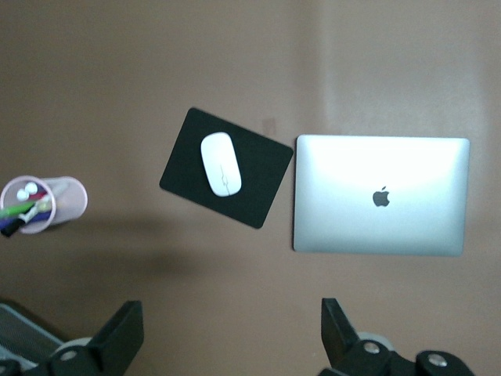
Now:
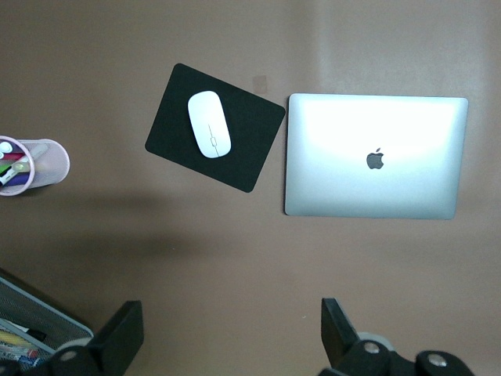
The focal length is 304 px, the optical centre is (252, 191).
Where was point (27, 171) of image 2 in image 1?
[49, 209]
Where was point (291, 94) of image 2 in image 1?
[299, 135]
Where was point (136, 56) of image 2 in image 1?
[153, 101]
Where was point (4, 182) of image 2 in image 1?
[27, 220]
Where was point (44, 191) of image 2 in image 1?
[63, 227]
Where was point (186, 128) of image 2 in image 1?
[199, 167]
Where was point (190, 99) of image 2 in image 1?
[203, 140]
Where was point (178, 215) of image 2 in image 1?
[189, 251]
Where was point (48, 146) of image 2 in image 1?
[69, 184]
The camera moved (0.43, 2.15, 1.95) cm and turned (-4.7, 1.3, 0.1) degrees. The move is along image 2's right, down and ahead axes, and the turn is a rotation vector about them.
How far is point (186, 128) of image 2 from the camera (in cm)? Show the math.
In image 1: (199, 167)
Lens distortion: small
With the camera's turn undone = (199, 167) rotated by (4.7, -1.3, -0.1) degrees = (191, 142)
Shift in y = 142 - 128 = 14 px
Pixels from centre = 142 - 191 = -49 px
Depth = (focal length × move down - pixels from centre × move ahead) / shift = (304 × 2.15 - (-49) × 1.95) / 14 = (653.6 - (-95.55)) / 14 = 749.15 / 14 = 53.5 cm
